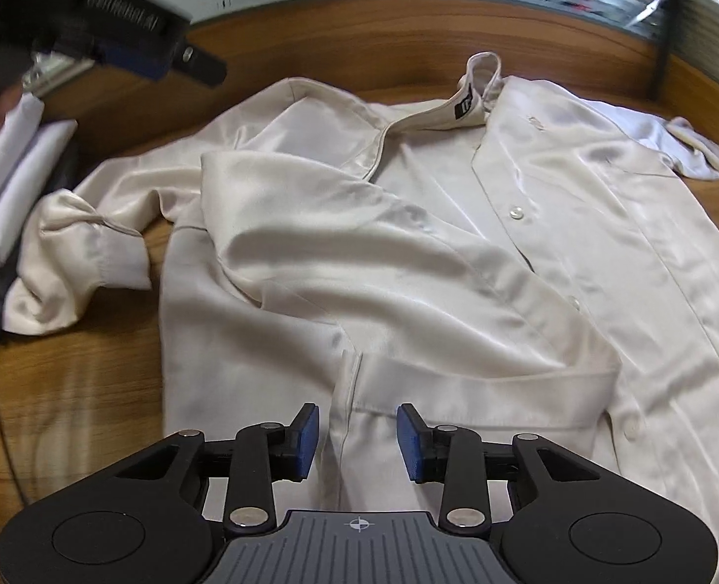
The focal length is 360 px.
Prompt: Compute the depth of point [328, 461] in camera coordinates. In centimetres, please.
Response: 15.1 cm.

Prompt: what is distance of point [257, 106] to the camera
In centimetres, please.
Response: 35.1 cm.

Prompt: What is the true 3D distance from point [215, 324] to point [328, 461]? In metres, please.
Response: 0.098 m.

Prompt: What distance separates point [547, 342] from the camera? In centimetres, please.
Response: 18.5 cm.

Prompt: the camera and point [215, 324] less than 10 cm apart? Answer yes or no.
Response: No.

